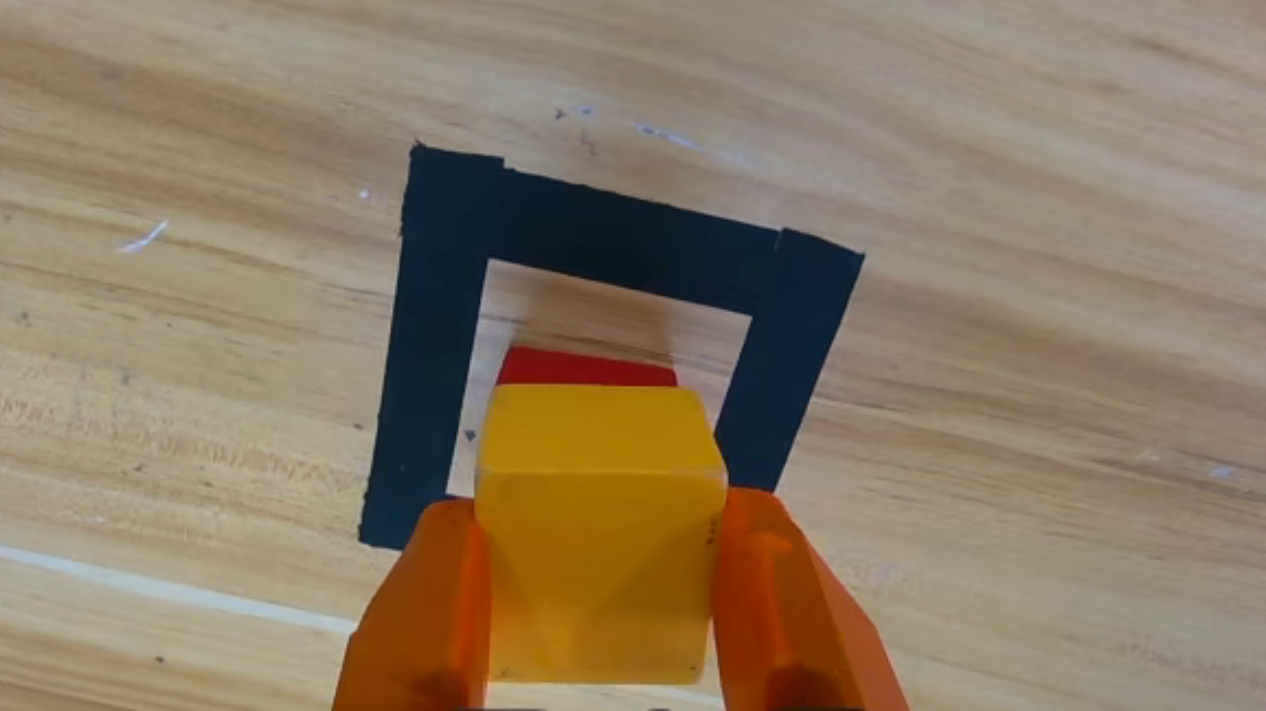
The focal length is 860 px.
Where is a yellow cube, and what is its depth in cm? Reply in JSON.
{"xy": [600, 479], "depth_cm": 13.1}
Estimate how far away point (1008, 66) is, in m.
0.173
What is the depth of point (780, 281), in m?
0.195
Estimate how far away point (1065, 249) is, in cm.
18.9
